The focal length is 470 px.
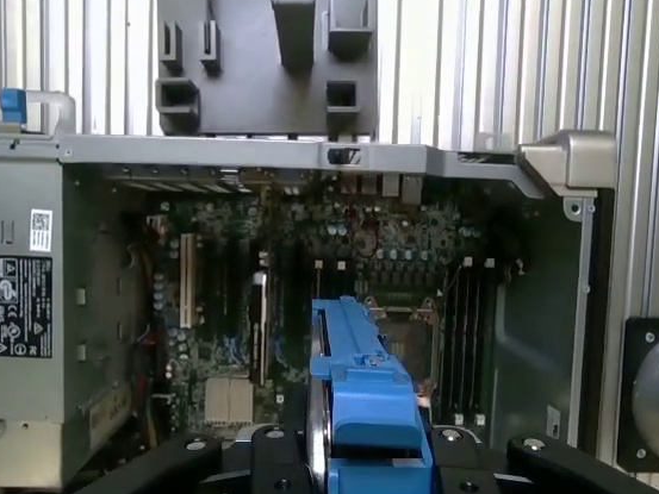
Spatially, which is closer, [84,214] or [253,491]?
[253,491]

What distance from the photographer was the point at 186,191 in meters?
0.403

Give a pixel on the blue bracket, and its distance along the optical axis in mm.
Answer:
(370, 431), 102 mm

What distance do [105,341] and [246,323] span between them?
0.415 feet

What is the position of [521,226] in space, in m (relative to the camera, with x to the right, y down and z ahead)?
(0.161, -0.017, 0.401)

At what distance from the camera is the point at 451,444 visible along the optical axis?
0.110m

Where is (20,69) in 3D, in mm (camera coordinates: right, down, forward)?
(-292, -168, 437)

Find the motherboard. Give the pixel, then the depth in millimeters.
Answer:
(288, 305), 430 millimeters

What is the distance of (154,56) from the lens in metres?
0.446

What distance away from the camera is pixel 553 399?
1.089 ft

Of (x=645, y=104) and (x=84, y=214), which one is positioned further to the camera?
(x=645, y=104)

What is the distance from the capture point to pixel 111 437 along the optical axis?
14.28 inches

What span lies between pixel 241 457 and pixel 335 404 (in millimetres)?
26

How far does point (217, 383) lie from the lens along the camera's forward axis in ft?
1.397

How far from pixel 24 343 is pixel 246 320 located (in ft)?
0.615

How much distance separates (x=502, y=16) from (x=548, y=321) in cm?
29.8

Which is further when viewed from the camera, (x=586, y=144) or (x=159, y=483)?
(x=586, y=144)

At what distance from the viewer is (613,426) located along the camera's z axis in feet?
1.588

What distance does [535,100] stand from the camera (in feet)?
1.517
